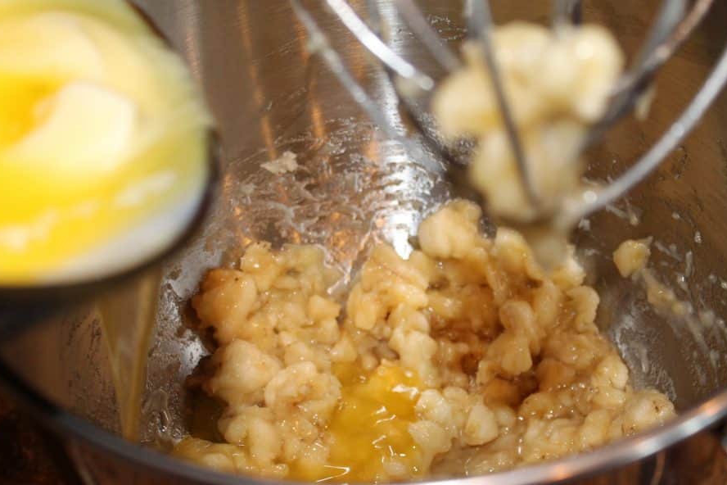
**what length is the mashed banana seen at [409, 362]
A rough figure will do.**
I'd put the mashed banana seen at [409, 362] at 0.13 metres.

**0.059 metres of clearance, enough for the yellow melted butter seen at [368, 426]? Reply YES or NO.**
YES.

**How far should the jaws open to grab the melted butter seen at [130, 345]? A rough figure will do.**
Probably around 0.01 metres.

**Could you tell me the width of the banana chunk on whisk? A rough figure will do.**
About 0.04 metres across.

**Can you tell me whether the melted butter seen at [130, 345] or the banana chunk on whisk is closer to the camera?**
The closer one is the banana chunk on whisk.

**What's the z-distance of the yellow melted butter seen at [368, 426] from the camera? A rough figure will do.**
About 0.39 metres.

